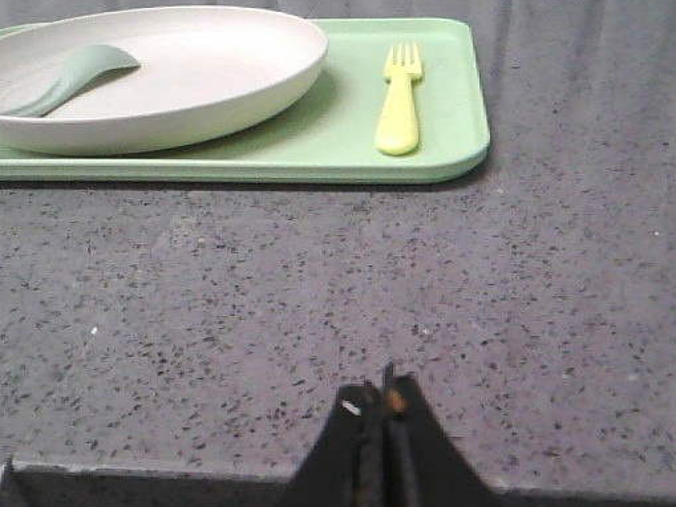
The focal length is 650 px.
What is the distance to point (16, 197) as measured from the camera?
0.325m

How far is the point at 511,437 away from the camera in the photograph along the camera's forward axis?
18.1cm

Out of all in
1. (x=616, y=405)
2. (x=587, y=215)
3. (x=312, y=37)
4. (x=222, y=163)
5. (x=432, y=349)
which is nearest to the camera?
(x=616, y=405)

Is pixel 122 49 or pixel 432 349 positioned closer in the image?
pixel 432 349

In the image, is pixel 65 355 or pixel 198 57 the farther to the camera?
pixel 198 57

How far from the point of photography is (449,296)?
0.776 ft

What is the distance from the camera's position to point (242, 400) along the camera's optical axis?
0.656 ft

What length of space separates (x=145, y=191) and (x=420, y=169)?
133 millimetres

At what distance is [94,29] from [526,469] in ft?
1.451

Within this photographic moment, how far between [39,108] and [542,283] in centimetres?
31.6

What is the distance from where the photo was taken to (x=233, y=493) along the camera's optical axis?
7.04 inches

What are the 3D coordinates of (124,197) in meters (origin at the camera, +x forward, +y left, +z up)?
(0.319, 0.102, 0.027)

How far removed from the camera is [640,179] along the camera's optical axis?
30.2cm

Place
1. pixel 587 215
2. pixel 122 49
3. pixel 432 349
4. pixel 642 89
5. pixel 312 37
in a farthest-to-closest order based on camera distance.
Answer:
pixel 122 49, pixel 312 37, pixel 642 89, pixel 587 215, pixel 432 349

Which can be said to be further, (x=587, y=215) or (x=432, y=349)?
(x=587, y=215)

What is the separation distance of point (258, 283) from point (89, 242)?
83mm

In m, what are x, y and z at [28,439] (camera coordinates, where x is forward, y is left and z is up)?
(0.193, 0.088, -0.053)

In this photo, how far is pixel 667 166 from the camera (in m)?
0.312

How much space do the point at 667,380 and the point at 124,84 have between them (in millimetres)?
378

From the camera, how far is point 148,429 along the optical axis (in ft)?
0.633

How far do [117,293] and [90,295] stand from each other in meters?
0.010

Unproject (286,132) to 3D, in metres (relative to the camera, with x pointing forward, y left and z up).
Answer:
(0.370, 0.029, 0.068)

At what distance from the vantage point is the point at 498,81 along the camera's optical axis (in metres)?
0.429
